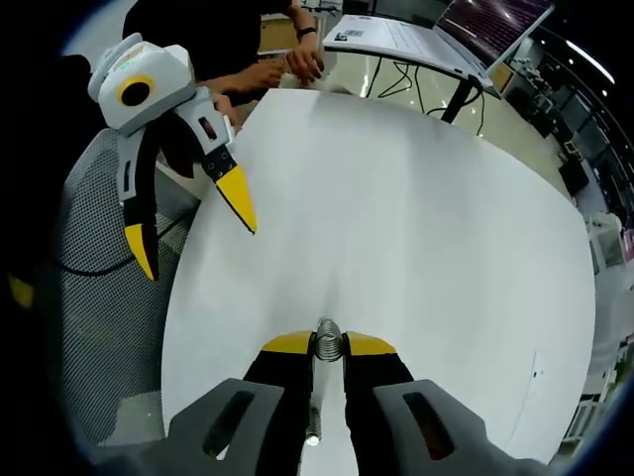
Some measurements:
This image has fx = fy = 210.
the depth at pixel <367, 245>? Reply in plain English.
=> The distance between the lens and pixel <367, 245> is 23.2 centimetres.
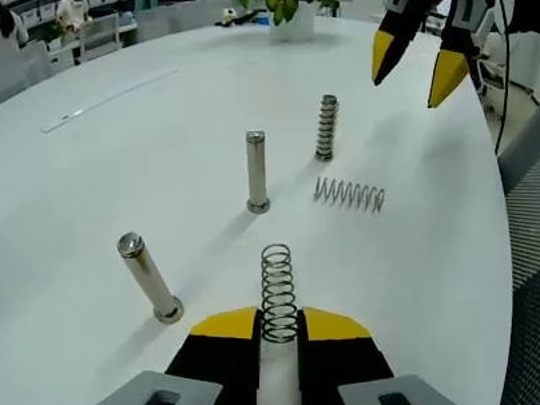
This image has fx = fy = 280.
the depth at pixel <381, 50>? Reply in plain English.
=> The distance between the lens and pixel <381, 50> is 20.2 centimetres.
